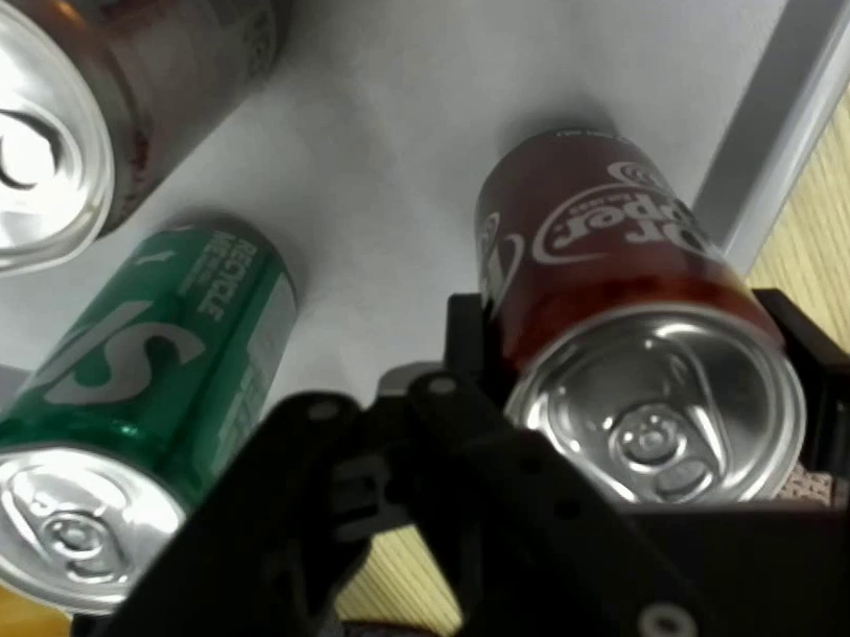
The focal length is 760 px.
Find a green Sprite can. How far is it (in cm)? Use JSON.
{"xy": [100, 457], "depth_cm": 15.9}
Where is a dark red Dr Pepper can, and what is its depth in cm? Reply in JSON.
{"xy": [658, 393], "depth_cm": 13.6}
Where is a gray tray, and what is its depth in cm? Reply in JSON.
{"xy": [509, 6], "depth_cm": 21.5}
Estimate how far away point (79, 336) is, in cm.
19.0
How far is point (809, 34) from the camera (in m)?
0.208
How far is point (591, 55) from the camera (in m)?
0.221
